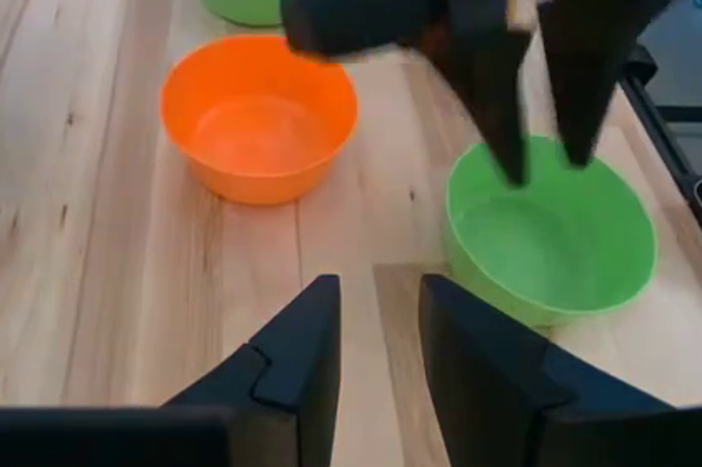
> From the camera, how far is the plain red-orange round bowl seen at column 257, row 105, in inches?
15.0
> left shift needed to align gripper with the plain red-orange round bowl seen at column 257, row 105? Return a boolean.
true
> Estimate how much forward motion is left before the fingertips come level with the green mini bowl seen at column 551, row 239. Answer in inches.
8.8
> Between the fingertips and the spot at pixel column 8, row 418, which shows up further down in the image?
the spot at pixel column 8, row 418
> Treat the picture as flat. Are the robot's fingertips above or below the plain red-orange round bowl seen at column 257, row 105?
below
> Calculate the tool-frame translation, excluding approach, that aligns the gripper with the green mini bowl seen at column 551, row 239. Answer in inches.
5.0 to the right; 3.2 down
